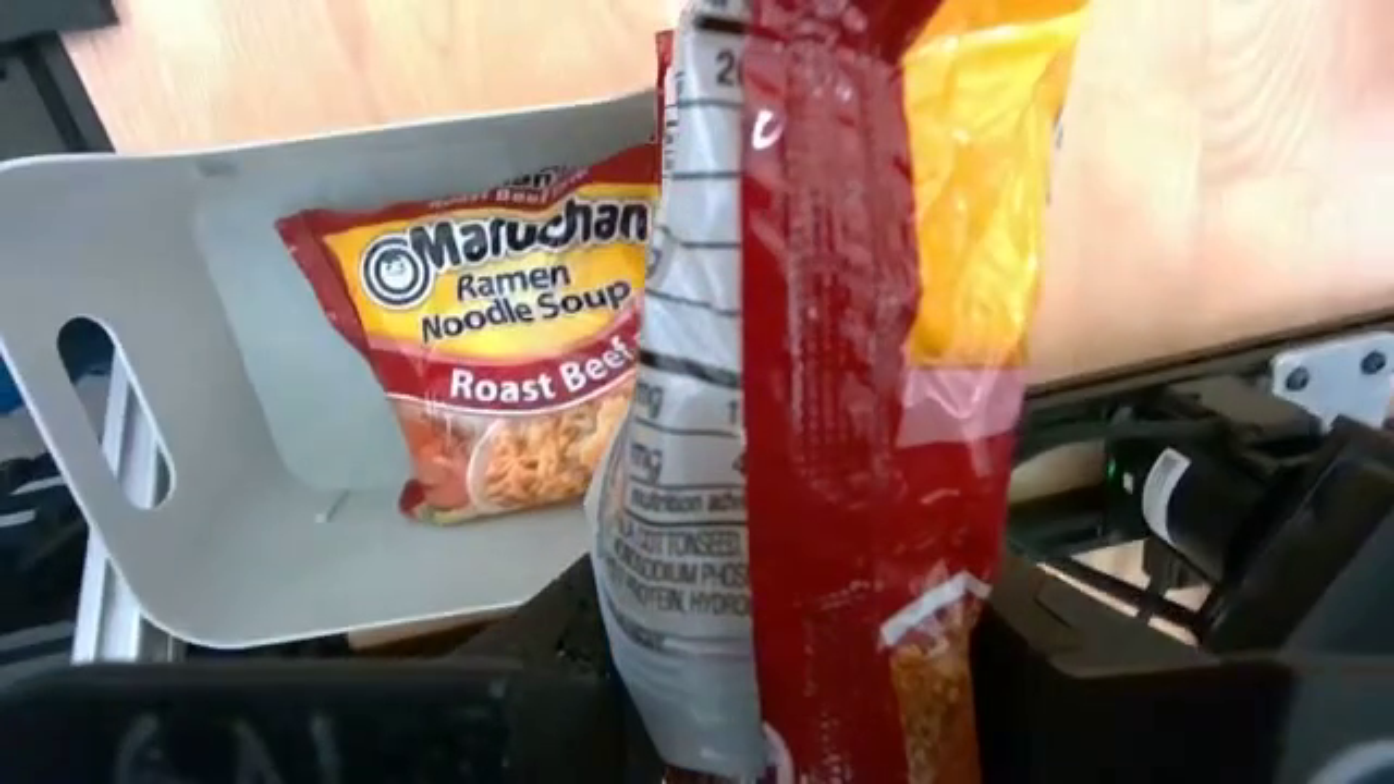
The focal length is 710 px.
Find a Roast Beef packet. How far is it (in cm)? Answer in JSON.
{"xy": [512, 327], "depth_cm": 21.8}
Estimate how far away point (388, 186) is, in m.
0.24
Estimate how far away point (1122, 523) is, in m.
0.27
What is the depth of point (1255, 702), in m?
0.04
